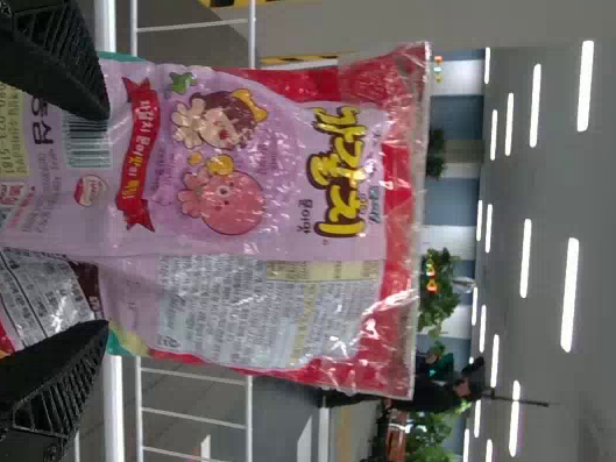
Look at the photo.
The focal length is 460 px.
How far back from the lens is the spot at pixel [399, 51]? About 230 millimetres
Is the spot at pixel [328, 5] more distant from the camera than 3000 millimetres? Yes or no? No
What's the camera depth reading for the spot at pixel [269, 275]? About 193 millimetres
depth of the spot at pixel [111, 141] About 179 millimetres
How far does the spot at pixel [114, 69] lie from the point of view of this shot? About 184 millimetres
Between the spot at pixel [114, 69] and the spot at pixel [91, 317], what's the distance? About 108 millimetres
